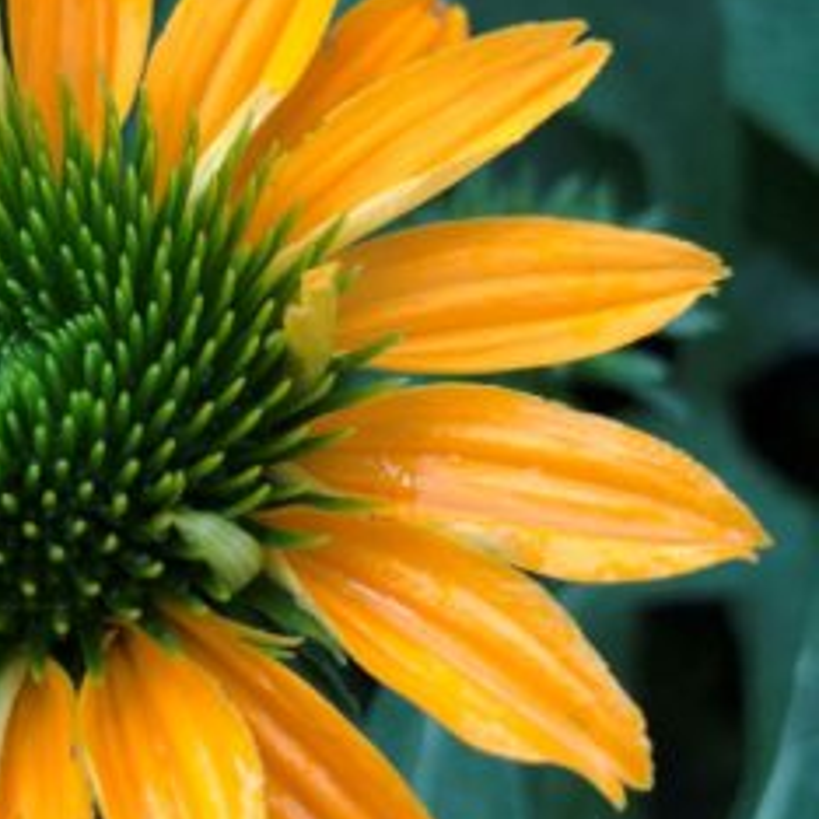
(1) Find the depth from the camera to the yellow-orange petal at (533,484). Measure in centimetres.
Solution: 18.4 cm
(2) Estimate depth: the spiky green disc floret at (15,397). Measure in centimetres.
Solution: 19.0 cm
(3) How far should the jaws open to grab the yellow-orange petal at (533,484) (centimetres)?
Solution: 0.8 cm
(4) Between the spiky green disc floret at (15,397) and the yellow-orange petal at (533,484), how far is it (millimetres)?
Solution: 28 mm
